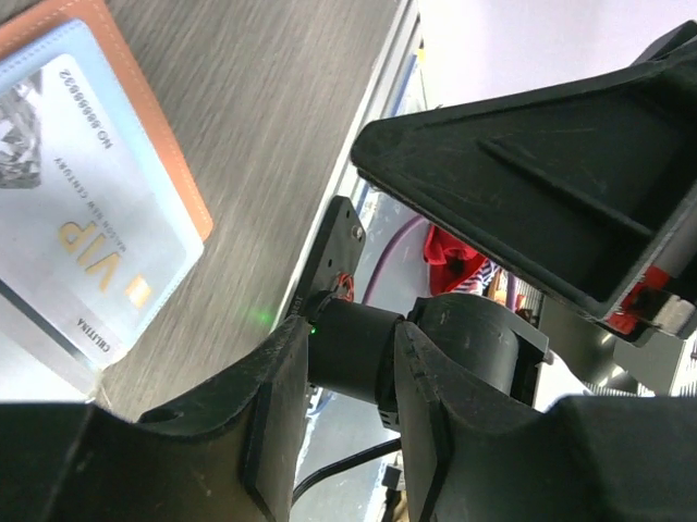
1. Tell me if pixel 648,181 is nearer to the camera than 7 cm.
no
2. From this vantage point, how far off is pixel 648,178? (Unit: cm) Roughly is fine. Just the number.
12
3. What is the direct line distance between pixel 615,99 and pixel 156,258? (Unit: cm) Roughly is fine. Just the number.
15
